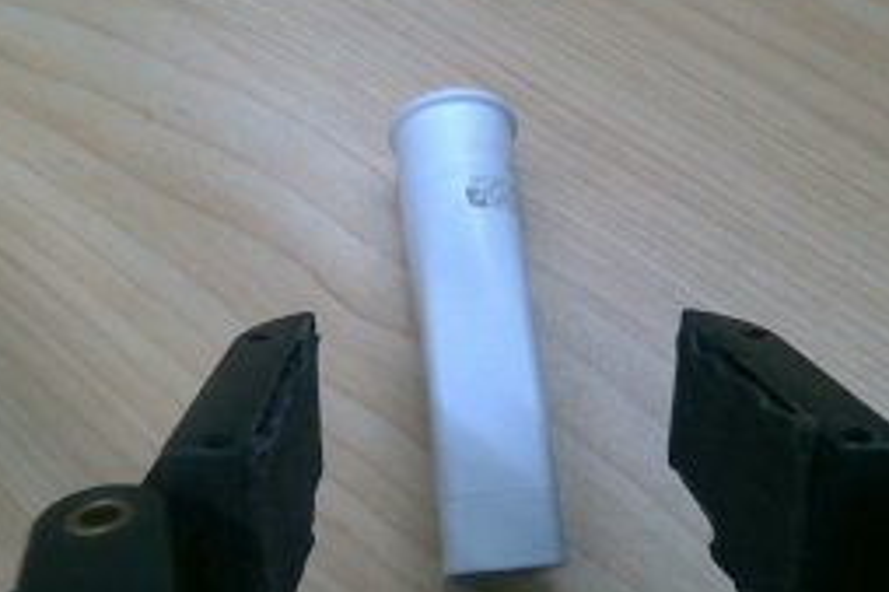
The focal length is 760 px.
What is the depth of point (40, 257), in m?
0.160
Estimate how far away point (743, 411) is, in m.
0.082
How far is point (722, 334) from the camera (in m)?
0.090
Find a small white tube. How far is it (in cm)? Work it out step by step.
Position in the image: (481, 331)
Edges: (449, 88), (505, 569)
Size in the image = √((505 − 449)² + (569 − 88)²) = 484 px
Actual size ≈ 8.8 cm
Depth = focal length × actual size / size in the image = 760 × 8.8 / 484 = 13.8 cm
